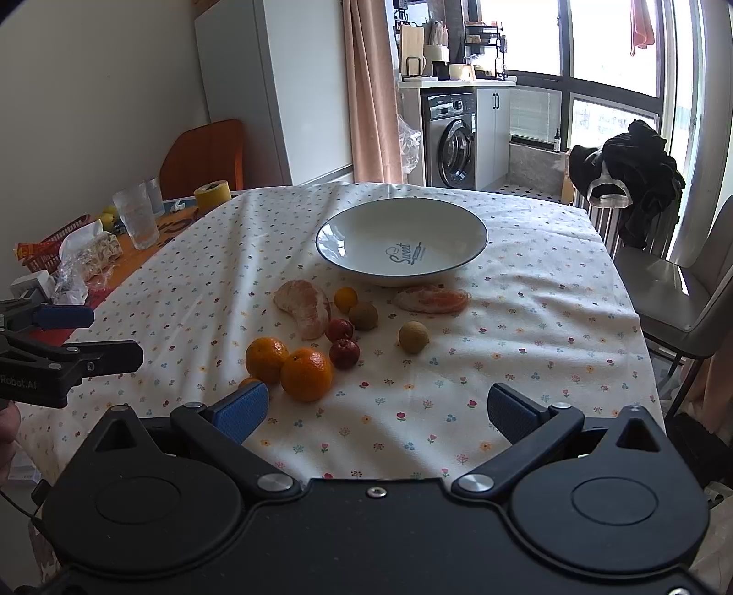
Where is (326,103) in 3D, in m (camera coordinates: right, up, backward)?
(-0.186, 0.755, -1.134)

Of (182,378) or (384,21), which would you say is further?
(384,21)

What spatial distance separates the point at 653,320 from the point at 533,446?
955 millimetres

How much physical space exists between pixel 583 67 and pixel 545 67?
337 mm

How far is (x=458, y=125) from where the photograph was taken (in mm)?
1817

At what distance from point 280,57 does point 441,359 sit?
1.131 metres

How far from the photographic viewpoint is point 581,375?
0.827 feet

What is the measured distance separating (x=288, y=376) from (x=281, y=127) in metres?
1.049

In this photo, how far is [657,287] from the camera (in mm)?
780

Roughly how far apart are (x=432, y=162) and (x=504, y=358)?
1.705 meters

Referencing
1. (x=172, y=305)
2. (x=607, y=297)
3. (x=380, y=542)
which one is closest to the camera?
(x=380, y=542)

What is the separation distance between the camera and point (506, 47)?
2.020m

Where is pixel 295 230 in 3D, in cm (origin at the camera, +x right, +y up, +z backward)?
(-12.7, 11.4, -52.3)

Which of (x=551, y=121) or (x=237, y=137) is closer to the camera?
(x=237, y=137)

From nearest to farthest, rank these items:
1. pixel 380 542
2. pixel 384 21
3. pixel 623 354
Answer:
pixel 380 542, pixel 623 354, pixel 384 21

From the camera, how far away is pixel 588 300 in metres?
0.325

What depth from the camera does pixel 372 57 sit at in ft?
3.696

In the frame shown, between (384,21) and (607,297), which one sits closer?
(607,297)

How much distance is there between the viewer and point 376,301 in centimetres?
35.8

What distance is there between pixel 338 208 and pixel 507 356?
38.3 cm

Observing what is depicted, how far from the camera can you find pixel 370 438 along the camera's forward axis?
23.2 centimetres

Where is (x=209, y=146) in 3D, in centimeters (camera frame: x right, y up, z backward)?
(-66.8, 62.5, -114.9)

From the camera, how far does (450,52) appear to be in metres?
2.261
